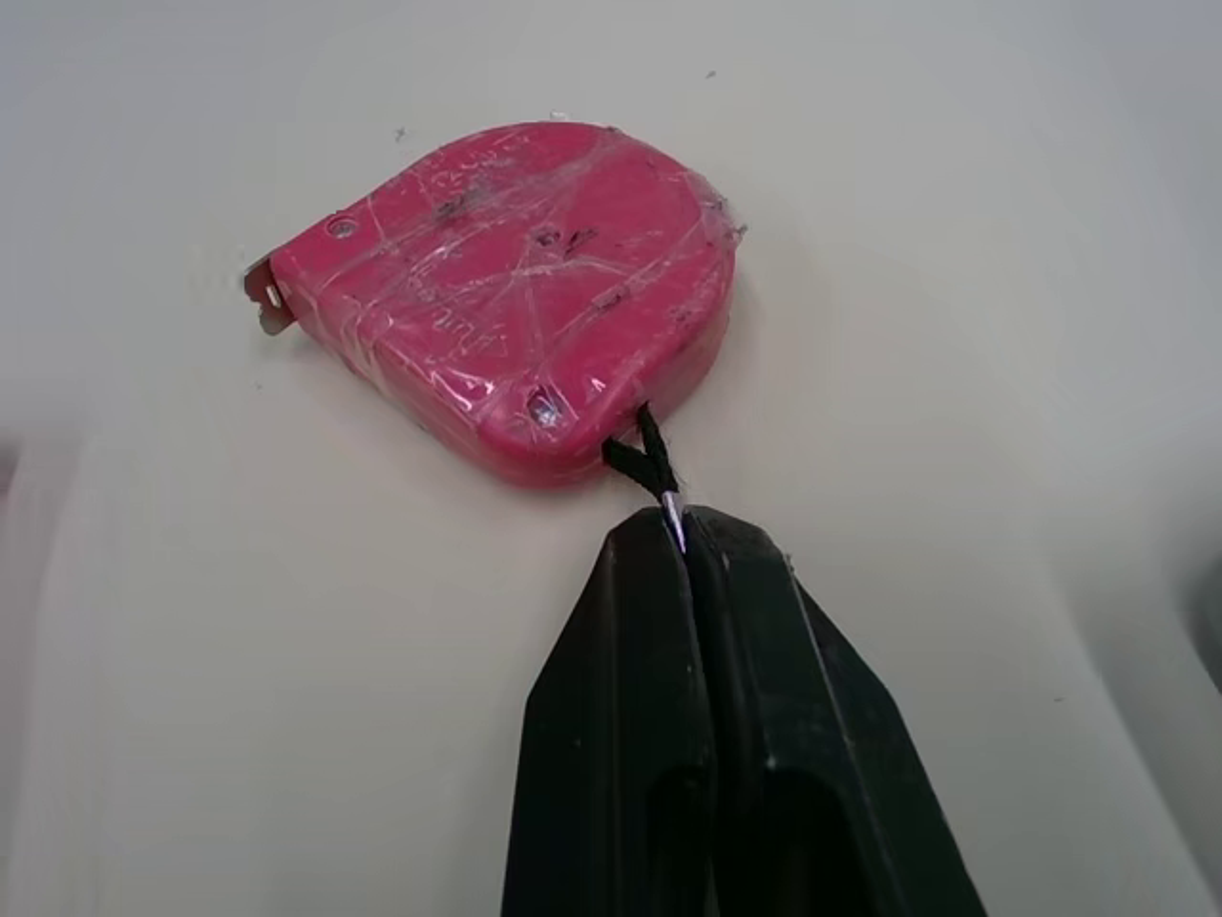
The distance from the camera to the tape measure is four inches.
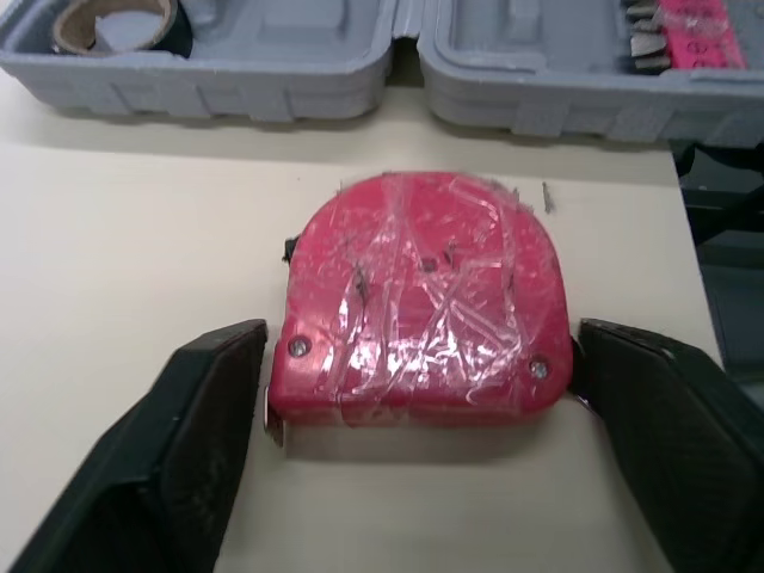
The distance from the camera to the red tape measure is four inches.
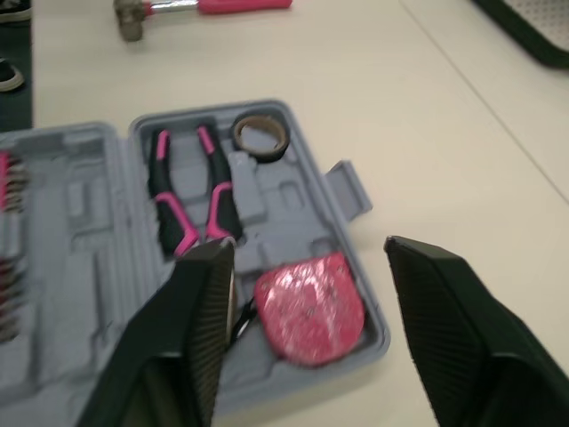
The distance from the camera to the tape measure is eight inches.
